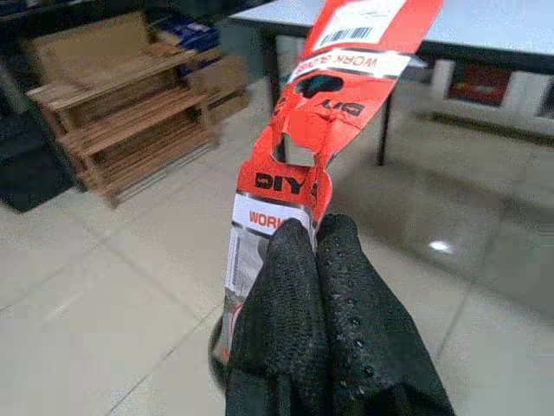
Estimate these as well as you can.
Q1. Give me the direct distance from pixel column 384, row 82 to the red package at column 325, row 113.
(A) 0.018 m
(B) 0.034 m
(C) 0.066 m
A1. (A)

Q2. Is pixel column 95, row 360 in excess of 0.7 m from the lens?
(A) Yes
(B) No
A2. (A)

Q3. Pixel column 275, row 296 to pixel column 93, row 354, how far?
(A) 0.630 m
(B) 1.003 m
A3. (B)

